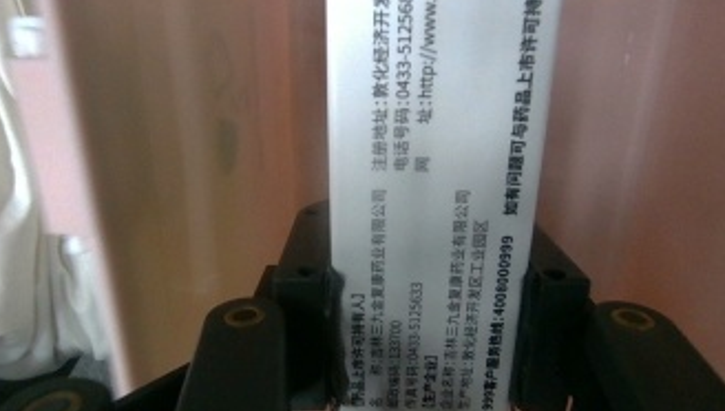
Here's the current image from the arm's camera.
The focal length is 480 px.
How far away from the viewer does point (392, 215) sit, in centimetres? 7.5 cm
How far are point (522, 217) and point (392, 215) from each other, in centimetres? 2.0 cm
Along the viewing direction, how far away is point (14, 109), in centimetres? 23.0 cm
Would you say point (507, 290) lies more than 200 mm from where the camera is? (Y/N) N
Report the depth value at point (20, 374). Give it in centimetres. 34.7 cm
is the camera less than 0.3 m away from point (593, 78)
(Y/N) Y
